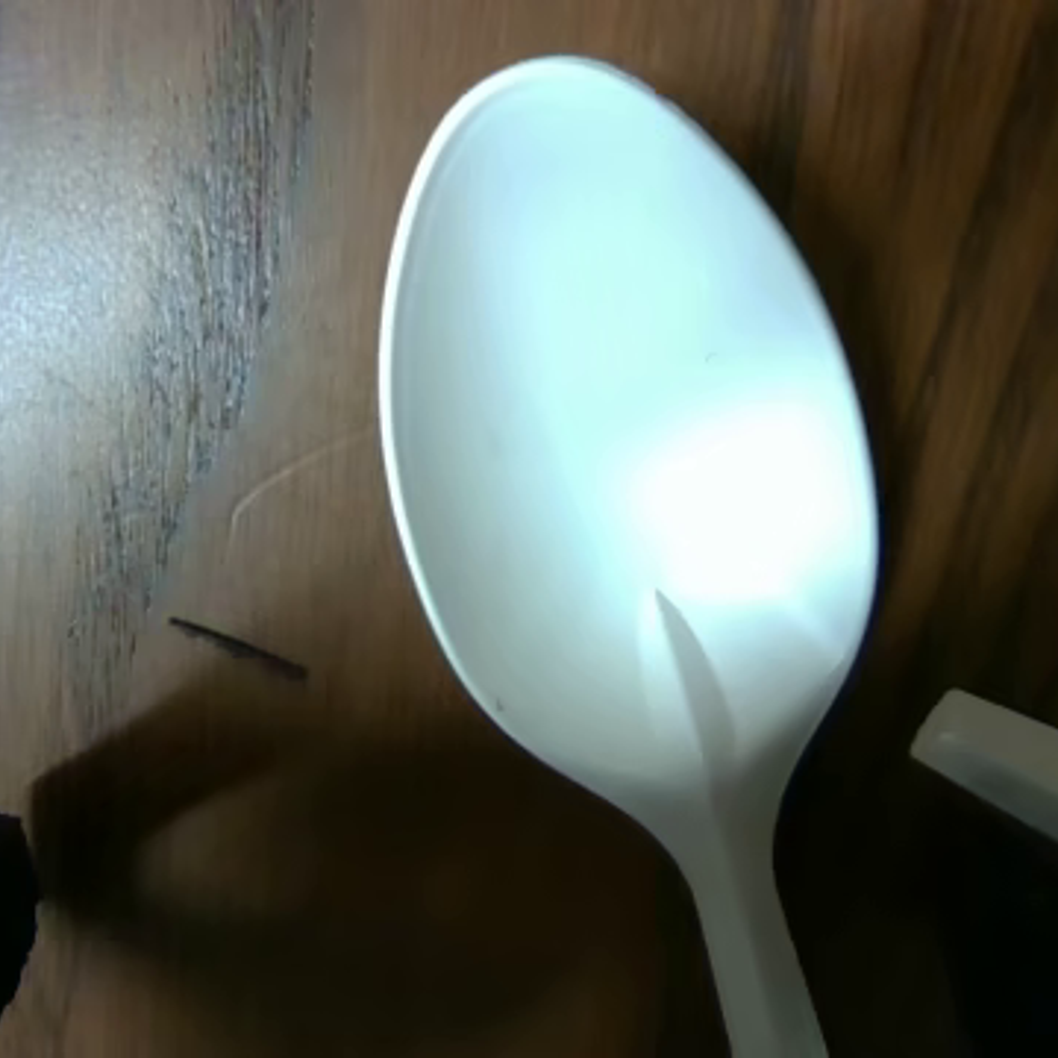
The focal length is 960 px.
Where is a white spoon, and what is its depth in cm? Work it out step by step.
Position in the image: (627, 430)
Edge pixels: (409, 556), (874, 556)
Span in pixels = 874 - 409 = 465 px
True span ≈ 4.0 cm
Distance = focal length * true span / span in pixels = 960 * 4.0 / 465 = 8.3 cm
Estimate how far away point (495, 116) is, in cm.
7.6
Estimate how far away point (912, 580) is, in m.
0.090
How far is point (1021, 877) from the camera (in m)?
0.082
